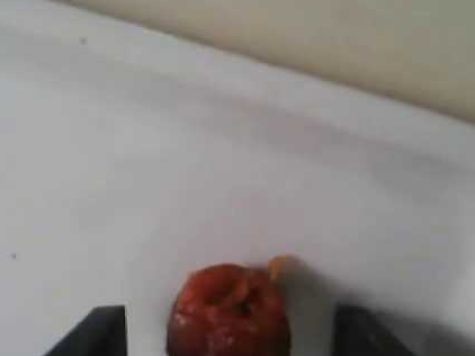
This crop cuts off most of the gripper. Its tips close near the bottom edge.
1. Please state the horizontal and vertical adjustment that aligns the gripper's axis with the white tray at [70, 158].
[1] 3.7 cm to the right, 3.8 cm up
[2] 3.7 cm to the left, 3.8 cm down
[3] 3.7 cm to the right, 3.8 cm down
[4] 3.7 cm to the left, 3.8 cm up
4
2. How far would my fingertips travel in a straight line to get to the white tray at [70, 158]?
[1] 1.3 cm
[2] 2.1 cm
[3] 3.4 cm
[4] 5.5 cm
4
